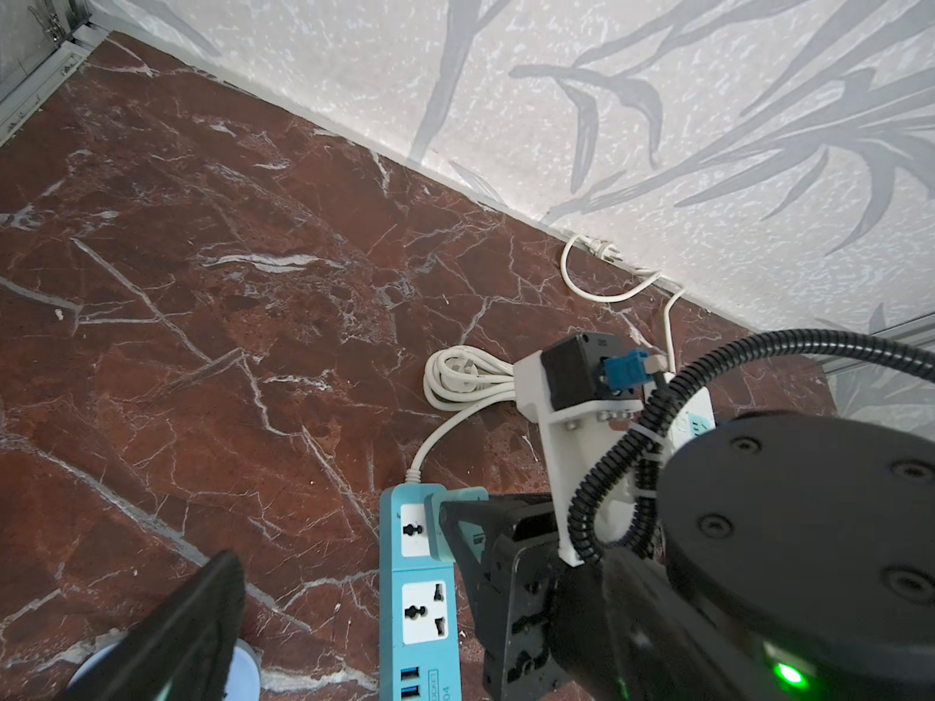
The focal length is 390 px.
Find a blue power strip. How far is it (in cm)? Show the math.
Location: (420, 658)
Edge pixels: (380, 592), (454, 592)
Apparent span = 454 - 380 = 74 px
True span ≈ 5.3 cm
Distance = focal length × true span / apparent span = 390 × 5.3 / 74 = 27.9 cm
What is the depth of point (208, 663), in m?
0.082
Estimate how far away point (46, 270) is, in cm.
29.7
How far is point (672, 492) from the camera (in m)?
0.097
